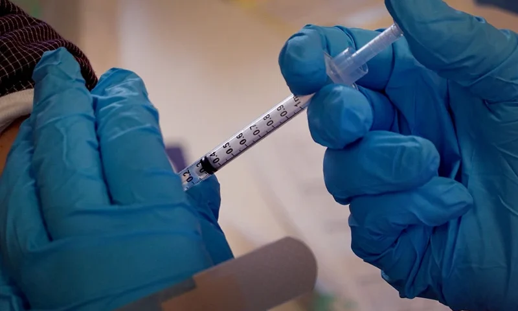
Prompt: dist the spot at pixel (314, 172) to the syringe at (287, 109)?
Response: 6.5cm.

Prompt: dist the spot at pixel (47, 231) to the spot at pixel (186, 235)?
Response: 3.8cm.

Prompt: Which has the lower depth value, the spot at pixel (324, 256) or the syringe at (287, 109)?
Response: The syringe at (287, 109).

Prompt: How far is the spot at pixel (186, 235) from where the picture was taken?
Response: 18.9cm.

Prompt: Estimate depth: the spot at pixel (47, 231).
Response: 19.1cm.

